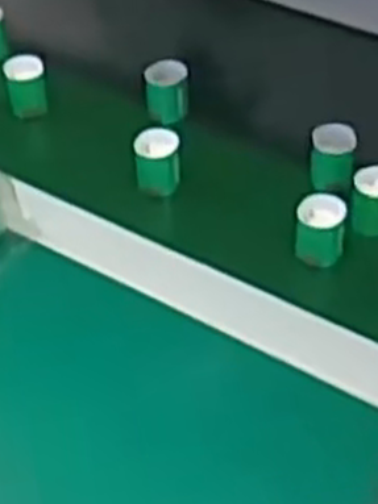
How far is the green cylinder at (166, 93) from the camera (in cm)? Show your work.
Opposite edges: (168, 58), (168, 127)
Real size ≈ 5.1 cm
Size in pixels = 127 - 58 = 69 px
Focal length ≈ 1060 px
Distance = focal length · real size / size in pixels = 1060 · 5.1 / 69 = 78.3 cm
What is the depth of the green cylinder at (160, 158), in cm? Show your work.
Opposite edges: (156, 127), (156, 198)
Real size ≈ 4.9 cm
Size in pixels = 198 - 127 = 71 px
Distance = focal length · real size / size in pixels = 1060 · 4.9 / 71 = 73.2 cm
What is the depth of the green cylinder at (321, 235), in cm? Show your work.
Opposite edges: (321, 193), (321, 269)
Real size ≈ 4.9 cm
Size in pixels = 269 - 193 = 76 px
Distance = focal length · real size / size in pixels = 1060 · 4.9 / 76 = 68.3 cm
